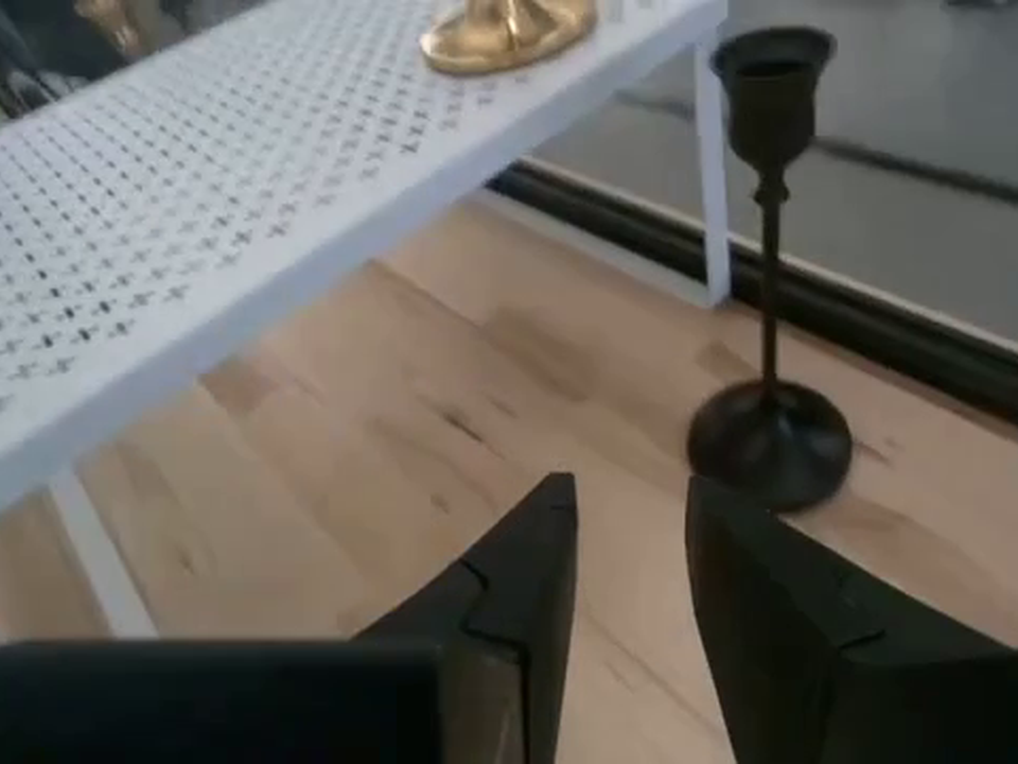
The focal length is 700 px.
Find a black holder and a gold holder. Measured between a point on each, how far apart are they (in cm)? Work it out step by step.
Black holder: at (770, 444), depth ≈ 28.4 cm
Gold holder: at (497, 35), depth ≈ 23.9 cm
Offset in the image plane ≈ 18.1 cm
Depth offset = 28.4 - 23.9 = 4.5 cm
Total distance = sqrt(offset in the image plane^2 + depth offset^2) = sqrt(18.1^2 + 4.5^2) = 18.7 cm
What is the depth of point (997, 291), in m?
1.439
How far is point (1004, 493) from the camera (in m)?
0.267
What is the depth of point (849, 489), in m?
0.281
